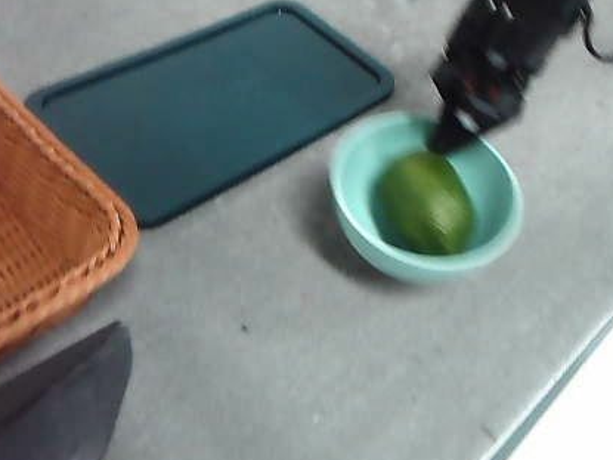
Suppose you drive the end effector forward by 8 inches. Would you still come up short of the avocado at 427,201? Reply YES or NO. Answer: YES
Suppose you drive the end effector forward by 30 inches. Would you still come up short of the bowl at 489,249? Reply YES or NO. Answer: NO
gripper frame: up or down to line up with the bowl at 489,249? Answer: Down.
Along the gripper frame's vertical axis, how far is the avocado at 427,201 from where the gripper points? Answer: 10.3 centimetres down.
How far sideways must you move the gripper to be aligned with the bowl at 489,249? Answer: 6.8 centimetres to the right.
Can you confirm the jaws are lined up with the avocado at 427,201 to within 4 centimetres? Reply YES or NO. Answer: NO
